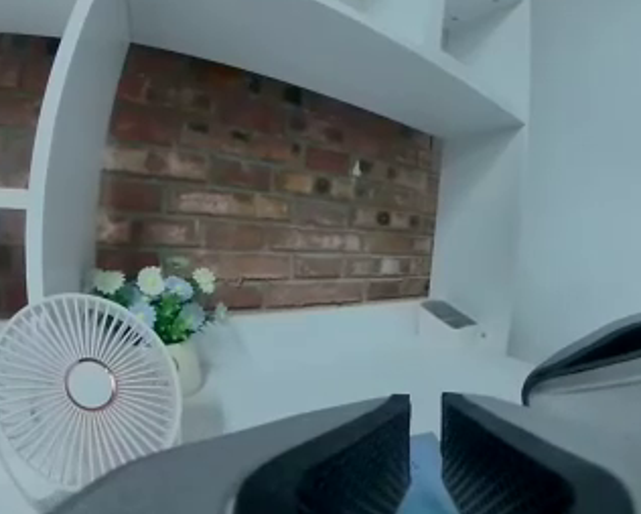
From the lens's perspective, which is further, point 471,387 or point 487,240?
point 487,240

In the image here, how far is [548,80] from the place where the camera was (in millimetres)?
693

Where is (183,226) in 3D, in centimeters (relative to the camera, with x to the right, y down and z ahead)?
(-25.0, -5.3, 57.6)

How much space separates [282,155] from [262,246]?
188mm

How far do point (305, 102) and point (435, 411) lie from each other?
631mm

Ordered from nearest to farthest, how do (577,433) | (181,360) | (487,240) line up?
(577,433), (181,360), (487,240)

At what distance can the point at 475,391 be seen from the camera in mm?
437

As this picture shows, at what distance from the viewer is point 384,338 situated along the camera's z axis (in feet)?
2.197

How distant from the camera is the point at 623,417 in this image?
0.240ft

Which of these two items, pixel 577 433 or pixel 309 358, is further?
pixel 309 358

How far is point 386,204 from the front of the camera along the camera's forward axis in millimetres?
753

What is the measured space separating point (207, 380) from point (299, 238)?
0.326 metres

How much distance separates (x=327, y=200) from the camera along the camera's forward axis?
687mm

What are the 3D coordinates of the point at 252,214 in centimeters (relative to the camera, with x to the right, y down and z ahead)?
(-13.4, -8.2, 62.5)

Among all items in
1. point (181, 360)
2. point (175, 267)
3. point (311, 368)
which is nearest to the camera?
point (181, 360)

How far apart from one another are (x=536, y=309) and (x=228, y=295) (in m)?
0.817

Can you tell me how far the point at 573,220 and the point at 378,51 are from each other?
70.2cm

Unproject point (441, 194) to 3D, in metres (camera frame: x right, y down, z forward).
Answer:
(0.300, -0.163, 0.729)

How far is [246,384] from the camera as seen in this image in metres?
0.474

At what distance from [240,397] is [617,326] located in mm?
457

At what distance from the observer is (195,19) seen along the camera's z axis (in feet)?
1.208

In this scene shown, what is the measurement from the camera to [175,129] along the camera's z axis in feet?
1.781

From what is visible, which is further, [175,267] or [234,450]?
[175,267]
